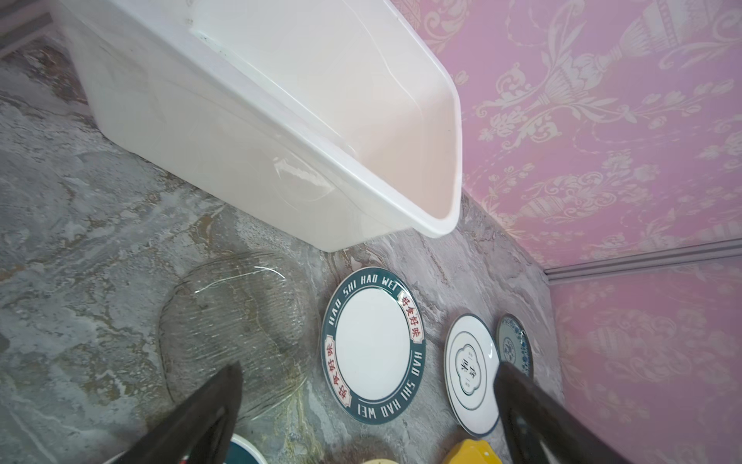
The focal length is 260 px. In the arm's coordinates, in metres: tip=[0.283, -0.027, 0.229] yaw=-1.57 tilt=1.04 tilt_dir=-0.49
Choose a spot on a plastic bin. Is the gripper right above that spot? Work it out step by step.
Plastic bin: at (274, 102)
Going straight down, the gripper lands at: (222, 358)
Error right in the picture: about -0.037 m (as if seen from straight overhead; perspective puts the point's pixel right of the landing spot)
Error up in the picture: about 0.132 m
Picture right, in the arm's axes = (cos(yaw), sin(yaw)) = (cos(-1.57), sin(-1.57)) = (0.001, -1.000)
Picture up, in the arm's axes = (-sin(yaw), cos(yaw)) = (1.000, 0.001)
Move = error right * picture right + error up * picture up = -0.037 * (0.001, -1.000) + 0.132 * (1.000, 0.001) = (0.132, 0.037) m
Target = tip + move = (0.283, -0.027) + (0.132, 0.037) = (0.415, 0.010) m
Distance to move = sqrt(0.132^2 + 0.037^2) = 0.137 m
Lined up (within 0.02 m)? 0.137 >= 0.02, so no
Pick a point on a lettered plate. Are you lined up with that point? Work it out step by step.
Lettered plate: at (372, 326)
Going straight down, the gripper lands at: (222, 358)
Error right in the picture: about 0.182 m
Error up in the picture: about 0.033 m
Picture right, in the arm's axes = (cos(yaw), sin(yaw)) = (cos(-1.57), sin(-1.57)) = (0.001, -1.000)
Picture up, in the arm's axes = (-sin(yaw), cos(yaw)) = (1.000, 0.001)
Move = error right * picture right + error up * picture up = 0.182 * (0.001, -1.000) + 0.033 * (1.000, 0.001) = (0.033, -0.182) m
Target = tip + move = (0.283, -0.027) + (0.033, -0.182) = (0.316, -0.209) m
Distance to move = sqrt(0.033^2 + (-0.182)^2) = 0.185 m
Lined up (within 0.02 m)? 0.185 >= 0.02, so no
